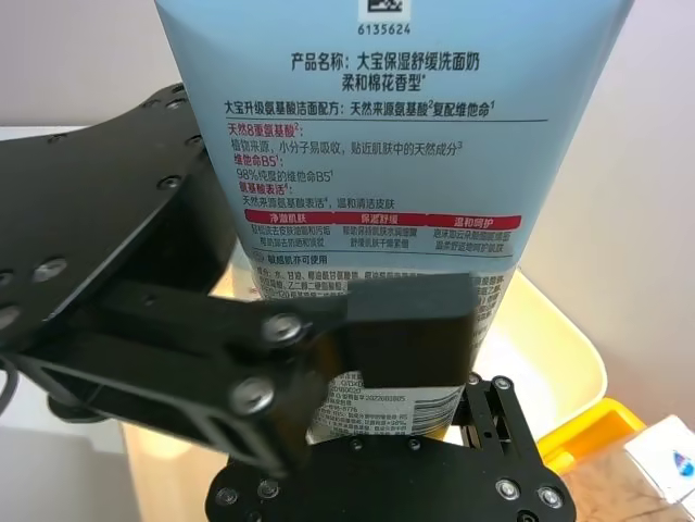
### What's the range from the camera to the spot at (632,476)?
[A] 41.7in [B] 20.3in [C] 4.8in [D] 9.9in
D

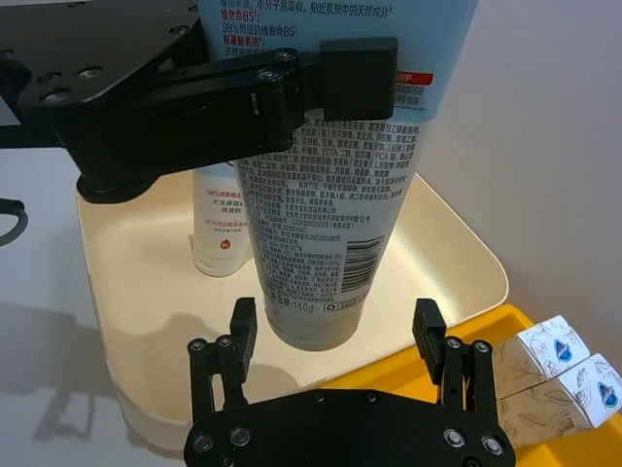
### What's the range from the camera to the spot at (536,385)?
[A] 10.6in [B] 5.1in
A

